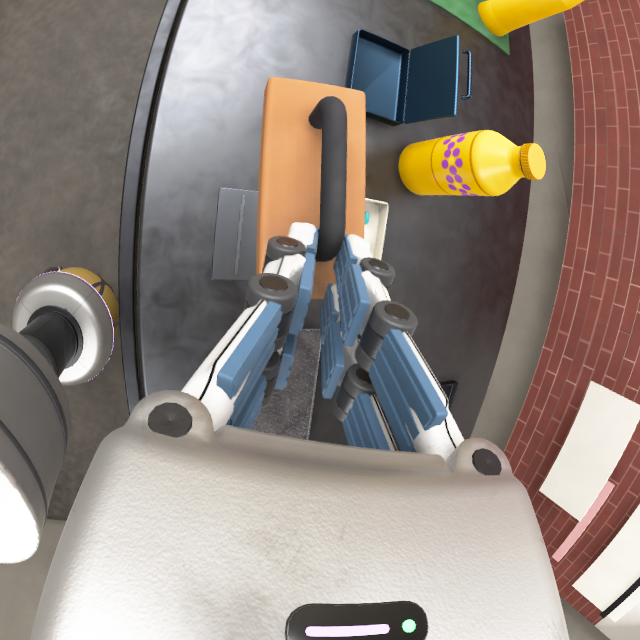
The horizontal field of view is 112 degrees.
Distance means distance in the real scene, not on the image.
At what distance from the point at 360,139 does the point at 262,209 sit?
72mm

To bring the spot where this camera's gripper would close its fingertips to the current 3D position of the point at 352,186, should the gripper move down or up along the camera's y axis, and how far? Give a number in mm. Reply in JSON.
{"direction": "up", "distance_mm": 62}

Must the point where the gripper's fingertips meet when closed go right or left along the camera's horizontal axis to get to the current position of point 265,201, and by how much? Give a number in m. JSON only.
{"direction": "left", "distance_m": 0.028}

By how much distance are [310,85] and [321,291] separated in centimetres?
12.2

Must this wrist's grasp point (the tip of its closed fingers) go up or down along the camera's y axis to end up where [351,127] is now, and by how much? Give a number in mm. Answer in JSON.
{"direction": "up", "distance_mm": 98}

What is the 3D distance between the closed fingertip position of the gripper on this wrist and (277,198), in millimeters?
57

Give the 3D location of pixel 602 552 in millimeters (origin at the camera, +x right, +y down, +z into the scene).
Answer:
(1220, 1004, 764)

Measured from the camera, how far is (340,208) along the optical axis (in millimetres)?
139

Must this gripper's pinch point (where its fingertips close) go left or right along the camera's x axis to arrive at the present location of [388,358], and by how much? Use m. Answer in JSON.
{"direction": "right", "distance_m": 0.020}

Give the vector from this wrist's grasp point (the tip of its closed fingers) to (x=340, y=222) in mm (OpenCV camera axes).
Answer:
(10, -30, -8)

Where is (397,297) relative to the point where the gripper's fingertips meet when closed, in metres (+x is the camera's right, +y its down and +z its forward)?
(0.163, -0.034, 0.521)

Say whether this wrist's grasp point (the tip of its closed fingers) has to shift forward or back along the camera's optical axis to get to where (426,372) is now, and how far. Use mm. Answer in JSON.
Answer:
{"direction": "back", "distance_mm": 68}

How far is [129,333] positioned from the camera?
515 millimetres

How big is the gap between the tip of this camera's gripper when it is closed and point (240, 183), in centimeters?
41.2

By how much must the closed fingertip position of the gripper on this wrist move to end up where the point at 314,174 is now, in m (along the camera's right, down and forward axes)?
(-0.002, -0.066, 0.017)

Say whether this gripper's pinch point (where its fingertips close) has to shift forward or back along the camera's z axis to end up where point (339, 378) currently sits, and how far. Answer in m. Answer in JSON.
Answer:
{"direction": "back", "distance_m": 0.027}

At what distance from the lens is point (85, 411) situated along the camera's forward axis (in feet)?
3.847

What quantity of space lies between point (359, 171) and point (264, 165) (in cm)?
5.4

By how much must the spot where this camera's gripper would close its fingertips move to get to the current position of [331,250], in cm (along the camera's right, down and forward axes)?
(0.6, -1.9, -0.1)

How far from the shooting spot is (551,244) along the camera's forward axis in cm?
152.7
